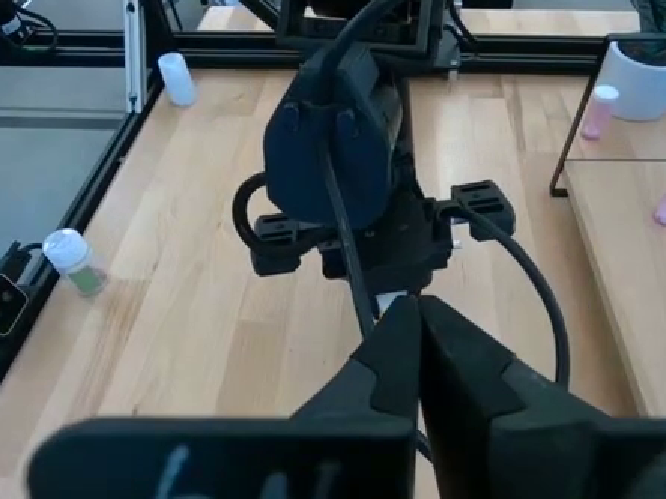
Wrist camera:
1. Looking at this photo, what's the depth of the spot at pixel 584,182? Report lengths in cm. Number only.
46.8
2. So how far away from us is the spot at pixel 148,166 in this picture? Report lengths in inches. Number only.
23.6
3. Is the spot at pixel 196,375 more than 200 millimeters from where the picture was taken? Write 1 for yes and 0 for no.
1
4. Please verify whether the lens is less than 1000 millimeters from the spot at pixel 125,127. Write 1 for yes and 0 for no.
1
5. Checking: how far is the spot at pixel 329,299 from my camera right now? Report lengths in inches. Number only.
18.0
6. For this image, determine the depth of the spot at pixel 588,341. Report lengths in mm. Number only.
408
